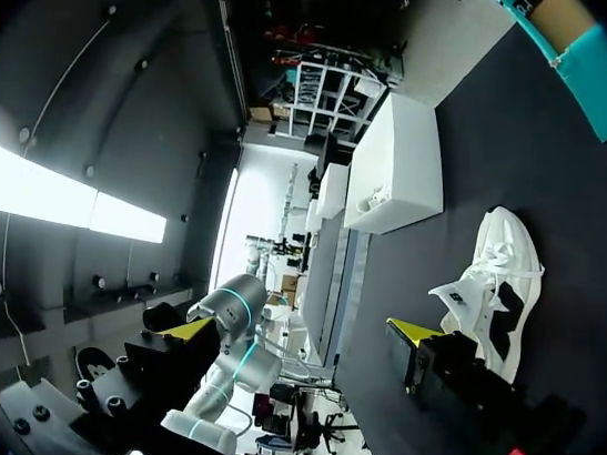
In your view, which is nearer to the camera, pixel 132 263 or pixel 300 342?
pixel 132 263

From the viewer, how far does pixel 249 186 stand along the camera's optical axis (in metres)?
5.033

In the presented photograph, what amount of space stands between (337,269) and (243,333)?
102.3cm

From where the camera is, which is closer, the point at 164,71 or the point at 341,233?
the point at 341,233

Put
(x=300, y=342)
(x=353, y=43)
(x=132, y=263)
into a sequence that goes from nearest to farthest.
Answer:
(x=353, y=43) < (x=132, y=263) < (x=300, y=342)

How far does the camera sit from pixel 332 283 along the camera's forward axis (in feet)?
4.718

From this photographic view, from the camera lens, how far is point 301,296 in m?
4.240

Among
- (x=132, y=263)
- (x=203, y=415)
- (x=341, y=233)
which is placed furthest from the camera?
(x=132, y=263)

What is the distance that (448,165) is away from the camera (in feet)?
1.481

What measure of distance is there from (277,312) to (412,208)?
4.355 metres

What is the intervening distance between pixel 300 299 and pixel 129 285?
306.1 centimetres

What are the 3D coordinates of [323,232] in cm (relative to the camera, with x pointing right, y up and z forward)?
(18.9, -4.7, 220.4)

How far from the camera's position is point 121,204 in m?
1.463

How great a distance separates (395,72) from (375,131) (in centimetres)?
274.6

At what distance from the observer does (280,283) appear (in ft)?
14.967

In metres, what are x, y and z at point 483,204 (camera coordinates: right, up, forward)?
(0.326, 0.045, 0.330)

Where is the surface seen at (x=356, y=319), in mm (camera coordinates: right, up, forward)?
(217, -370, 878)

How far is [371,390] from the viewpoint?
1.878 feet

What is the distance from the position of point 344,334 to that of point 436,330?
2.110 ft

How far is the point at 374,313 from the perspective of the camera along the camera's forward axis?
0.724 meters

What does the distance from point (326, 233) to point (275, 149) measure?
3662 millimetres

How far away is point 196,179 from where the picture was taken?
484.9cm

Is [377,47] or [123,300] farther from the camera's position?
[377,47]
